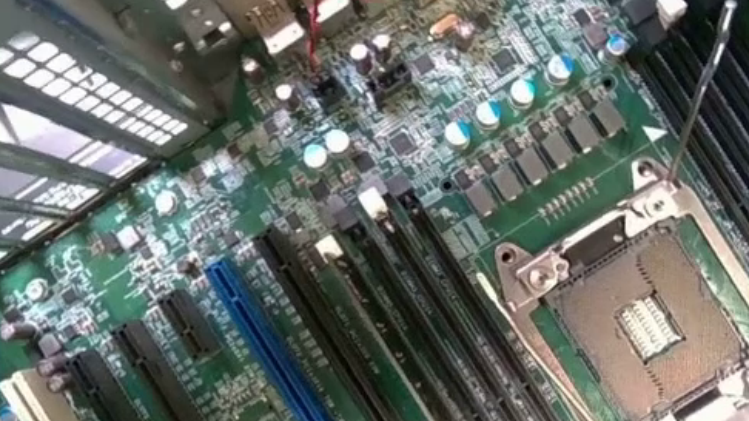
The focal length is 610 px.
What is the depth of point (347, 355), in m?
0.208
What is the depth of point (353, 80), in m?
0.216
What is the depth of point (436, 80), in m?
0.215
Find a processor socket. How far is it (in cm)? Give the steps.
Location: (648, 318)
Edges: (557, 387), (741, 266)
Apparent size = sqrt((741 - 557)**2 + (387 - 266)**2) = 220 px
True size ~ 7.7 cm
Depth = focal length * true size / apparent size = 610 * 7.7 / 220 = 21.4 cm
